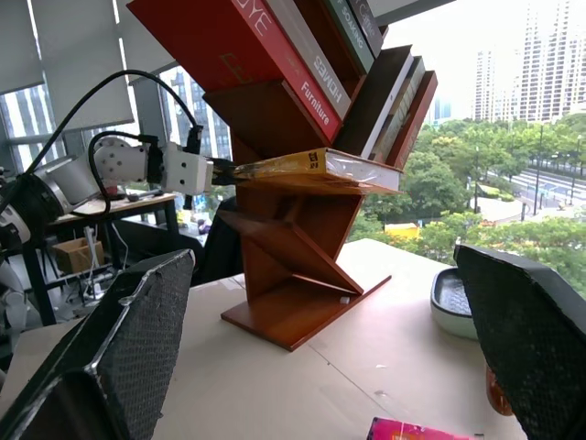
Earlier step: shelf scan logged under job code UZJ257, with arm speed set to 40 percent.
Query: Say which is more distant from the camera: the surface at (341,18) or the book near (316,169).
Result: surface at (341,18)
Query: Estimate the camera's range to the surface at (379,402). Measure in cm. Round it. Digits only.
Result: 37
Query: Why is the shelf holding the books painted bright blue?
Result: The shelf isn't blue; it's a reddish-brown wood colour.
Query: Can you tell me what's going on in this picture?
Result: A robot arm reaches toward a book on a zigzag wooden shelf that stands on a pale table by a window overlooking trees and city buildings, with two dark gripper fingers in the foreground.
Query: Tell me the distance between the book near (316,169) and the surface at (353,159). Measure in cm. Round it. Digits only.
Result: 5
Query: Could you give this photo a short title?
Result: Robot arm at a tilted bookshelf
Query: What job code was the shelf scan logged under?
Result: The shelf scan was logged under job code UZJ257.
